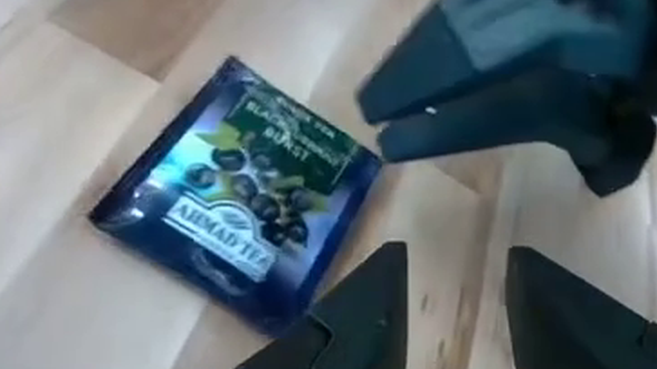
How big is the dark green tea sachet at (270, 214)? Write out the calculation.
True span ≈ 6.4 cm
Edges: (160, 138), (331, 256)
Span in the image = √((331 - 160)² + (256 - 138)²) = 208 px
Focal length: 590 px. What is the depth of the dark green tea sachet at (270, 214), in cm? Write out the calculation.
Distance = focal length · true span / span in the image = 590 · 6.4 / 208 = 18.2 cm
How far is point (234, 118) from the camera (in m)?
0.193
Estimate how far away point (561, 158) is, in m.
0.284
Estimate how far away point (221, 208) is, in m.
0.174
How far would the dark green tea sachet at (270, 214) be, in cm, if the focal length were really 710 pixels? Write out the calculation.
Distance = focal length · true span / span in the image = 710 · 6.4 / 208 = 21.8 cm
